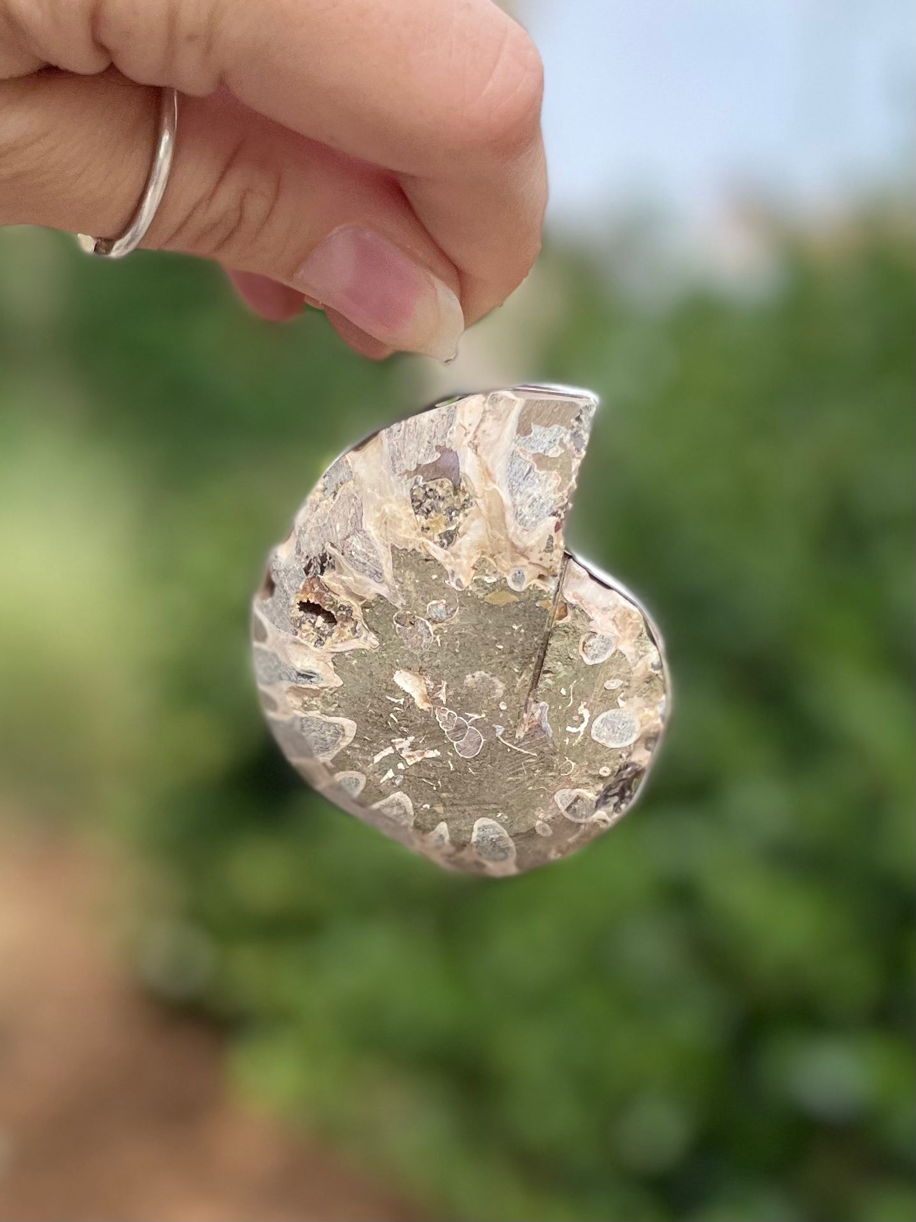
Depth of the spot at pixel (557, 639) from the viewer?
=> About 188 mm from the camera.
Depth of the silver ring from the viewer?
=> About 190 mm from the camera.
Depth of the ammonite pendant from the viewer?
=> About 187 mm from the camera.
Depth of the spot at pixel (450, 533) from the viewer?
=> About 184 mm from the camera.
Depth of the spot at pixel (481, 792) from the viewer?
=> About 190 mm from the camera.
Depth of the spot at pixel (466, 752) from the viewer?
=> About 189 mm from the camera.
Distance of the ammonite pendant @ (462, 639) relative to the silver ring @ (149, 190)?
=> I'd say 54 mm.
